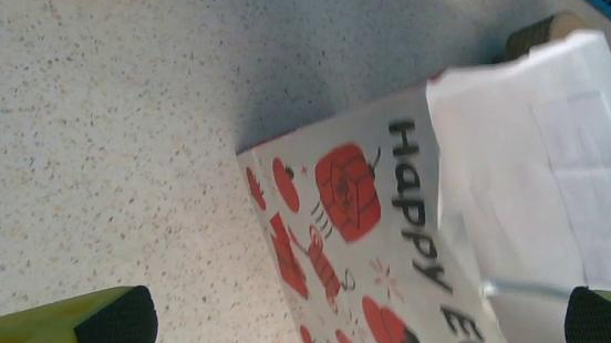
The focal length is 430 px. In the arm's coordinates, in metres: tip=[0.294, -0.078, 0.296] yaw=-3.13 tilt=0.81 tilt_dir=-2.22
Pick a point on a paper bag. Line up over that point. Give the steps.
Paper bag: at (537, 149)
Going straight down, the gripper lands at: (161, 237)
Error right in the picture ≈ 0.167 m
Error up in the picture ≈ 0.056 m
Picture right, in the arm's axes = (cos(yaw), sin(yaw)) = (cos(-3.13), sin(-3.13)) = (-1.000, -0.012)
Picture up, in the arm's axes = (-sin(yaw), cos(yaw)) = (0.012, -1.000)
Move = error right × picture right + error up × picture up = 0.167 × (-1.000, -0.012) + 0.056 × (0.012, -1.000) = (-0.166, -0.058) m
Target = tip + move = (0.294, -0.078) + (-0.166, -0.058) = (0.128, -0.136) m
Length of the move = √((-0.166)² + (-0.058)²) = 0.176 m
Lined up to begin with (within 0.02 m)? 0.176 ≥ 0.02, so no
